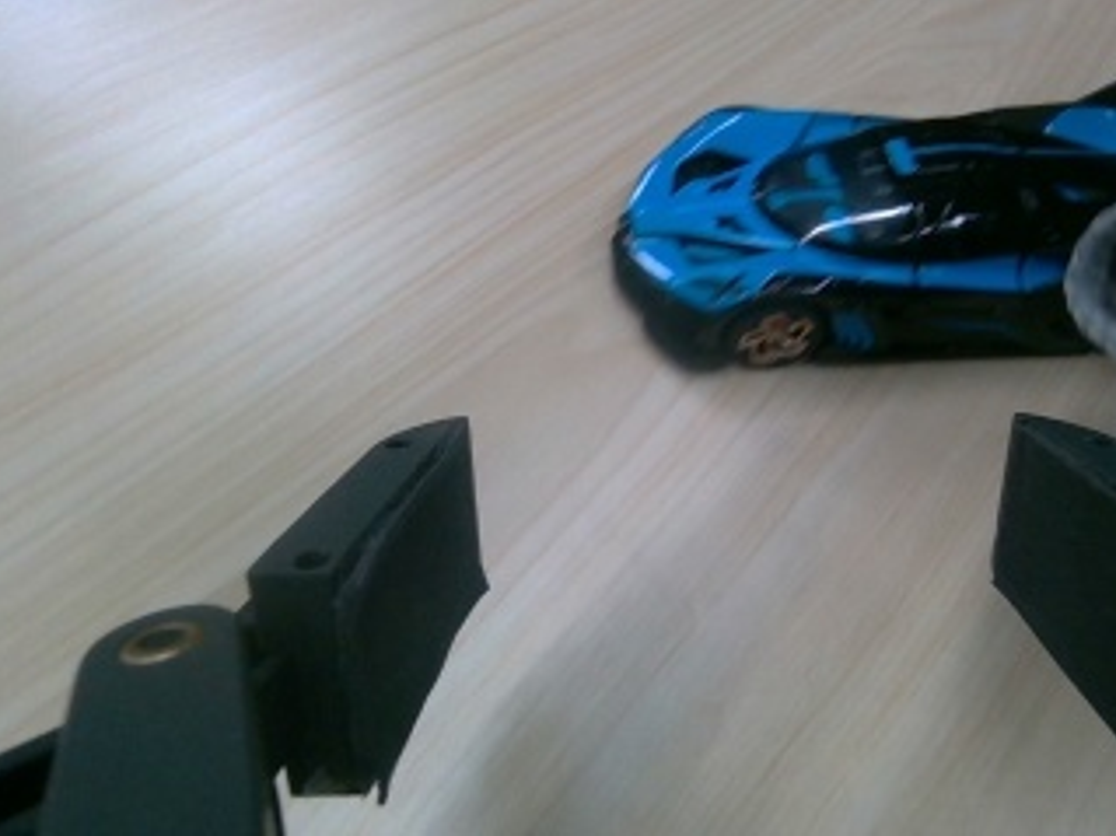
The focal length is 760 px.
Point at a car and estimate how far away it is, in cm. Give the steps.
Position in the image: (830, 232)
Edges: (918, 120), (936, 346)
Size in the image = √((936 − 918)² + (346 − 120)²) = 227 px
Physical size ≈ 5.4 cm
Distance = focal length × physical size ÷ size in the image = 760 × 5.4 ÷ 227 = 18.1 cm
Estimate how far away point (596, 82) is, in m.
0.24
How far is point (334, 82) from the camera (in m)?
0.23
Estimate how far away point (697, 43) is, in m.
0.25
